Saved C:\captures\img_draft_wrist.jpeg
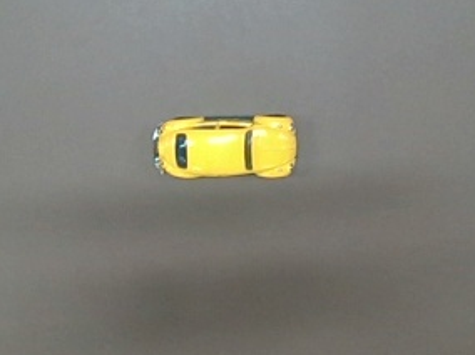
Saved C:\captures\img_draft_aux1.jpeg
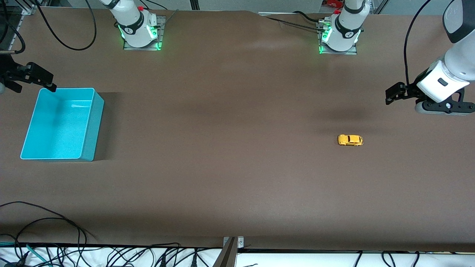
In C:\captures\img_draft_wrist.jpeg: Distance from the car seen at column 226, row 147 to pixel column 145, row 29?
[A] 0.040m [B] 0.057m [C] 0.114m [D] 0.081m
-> [C]
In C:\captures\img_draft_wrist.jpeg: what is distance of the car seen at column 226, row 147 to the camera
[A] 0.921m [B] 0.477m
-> [B]
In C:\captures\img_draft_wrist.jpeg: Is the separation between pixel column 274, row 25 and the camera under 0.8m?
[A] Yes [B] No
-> [A]
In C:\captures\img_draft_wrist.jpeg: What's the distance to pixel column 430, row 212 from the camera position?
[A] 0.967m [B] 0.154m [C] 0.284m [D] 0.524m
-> [D]
